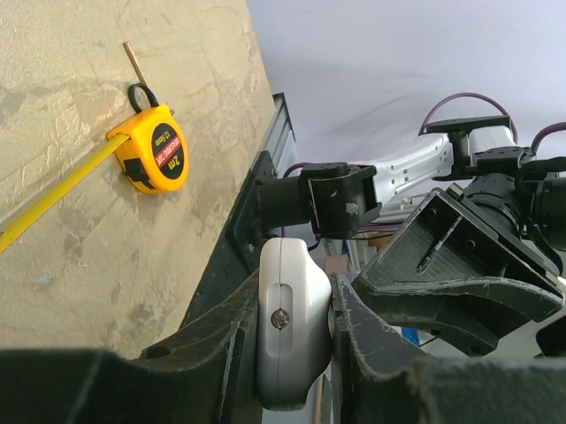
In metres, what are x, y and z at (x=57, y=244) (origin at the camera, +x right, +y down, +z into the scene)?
(-0.114, 0.017, 0.205)

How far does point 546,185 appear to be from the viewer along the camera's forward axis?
0.267 metres

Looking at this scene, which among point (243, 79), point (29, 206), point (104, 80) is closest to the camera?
point (29, 206)

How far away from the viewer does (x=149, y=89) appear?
304mm

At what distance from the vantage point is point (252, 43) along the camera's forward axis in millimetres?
584

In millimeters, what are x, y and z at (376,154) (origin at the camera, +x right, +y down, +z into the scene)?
(189, -116, 752)

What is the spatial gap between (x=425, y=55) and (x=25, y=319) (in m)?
0.656

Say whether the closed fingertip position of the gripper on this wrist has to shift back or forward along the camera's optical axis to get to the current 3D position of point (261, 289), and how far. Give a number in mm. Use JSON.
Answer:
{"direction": "back", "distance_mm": 41}

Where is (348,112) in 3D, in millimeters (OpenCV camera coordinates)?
(126, -188, 712)

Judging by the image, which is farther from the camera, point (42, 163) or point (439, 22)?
point (439, 22)

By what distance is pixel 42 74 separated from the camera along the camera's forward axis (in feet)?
0.689

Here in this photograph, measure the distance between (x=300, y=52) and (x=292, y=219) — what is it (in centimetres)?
34.7

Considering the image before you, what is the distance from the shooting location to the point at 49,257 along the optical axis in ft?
0.652

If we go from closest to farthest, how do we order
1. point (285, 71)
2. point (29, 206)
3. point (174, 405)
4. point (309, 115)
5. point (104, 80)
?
point (174, 405), point (29, 206), point (104, 80), point (285, 71), point (309, 115)

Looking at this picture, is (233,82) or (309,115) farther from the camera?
(309,115)

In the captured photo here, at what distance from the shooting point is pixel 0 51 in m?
0.190

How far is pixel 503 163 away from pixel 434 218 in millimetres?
144

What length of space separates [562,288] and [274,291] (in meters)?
0.217

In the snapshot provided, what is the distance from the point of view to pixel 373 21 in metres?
0.613

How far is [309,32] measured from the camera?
64.0 centimetres

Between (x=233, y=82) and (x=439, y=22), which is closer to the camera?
(x=233, y=82)

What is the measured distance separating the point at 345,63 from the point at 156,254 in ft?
1.698

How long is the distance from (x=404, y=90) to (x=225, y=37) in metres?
0.349

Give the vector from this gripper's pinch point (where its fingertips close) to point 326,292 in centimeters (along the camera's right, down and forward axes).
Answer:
(0.6, -0.2, -3.7)

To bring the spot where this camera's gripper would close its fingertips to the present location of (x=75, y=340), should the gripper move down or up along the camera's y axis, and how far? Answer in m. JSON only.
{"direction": "down", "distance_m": 0.041}

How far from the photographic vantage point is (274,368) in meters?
0.098

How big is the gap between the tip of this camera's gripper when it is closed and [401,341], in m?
0.071
